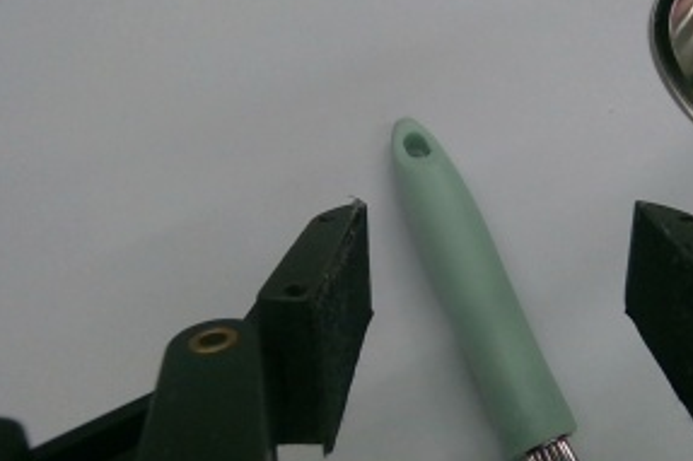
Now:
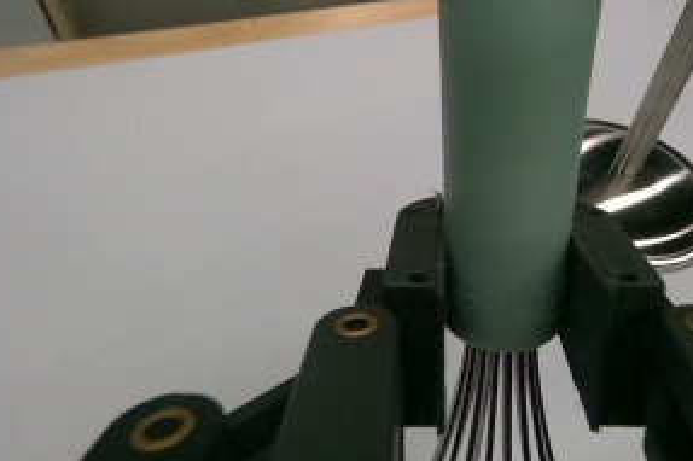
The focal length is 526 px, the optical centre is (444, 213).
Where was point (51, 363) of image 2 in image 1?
[28, 342]
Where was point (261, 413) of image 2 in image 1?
on the gripper
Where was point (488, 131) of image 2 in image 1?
moved
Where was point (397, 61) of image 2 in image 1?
out of view
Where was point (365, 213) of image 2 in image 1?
[442, 104]
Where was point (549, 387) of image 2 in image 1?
out of view
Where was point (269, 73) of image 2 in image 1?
out of view
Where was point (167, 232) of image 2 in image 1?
[168, 142]
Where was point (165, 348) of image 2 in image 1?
[180, 318]
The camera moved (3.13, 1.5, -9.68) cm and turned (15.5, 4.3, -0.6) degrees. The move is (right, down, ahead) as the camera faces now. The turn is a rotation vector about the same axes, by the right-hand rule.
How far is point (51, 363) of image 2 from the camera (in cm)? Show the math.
Match in image 1: (28, 342)
Lens distortion: small
With the camera's turn undone = (28, 342) rotated by (-15.5, -4.3, 0.6) degrees = (-99, 519)
Shift in y = 519 − 363 = 156 px
Pixels from centre = 519 − 213 = 306 px
Depth = (focal length × move down − pixels from centre × move ahead) ÷ shift = (526 × 1.5 − 306 × (-9.68)) ÷ 156 = (789 − (-2962.08)) ÷ 156 = 3751.08 ÷ 156 = 24.0 cm
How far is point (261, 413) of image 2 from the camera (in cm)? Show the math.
Match in image 1: it moves with the camera, so can't triangulate
Depth ≈ 6.8 cm
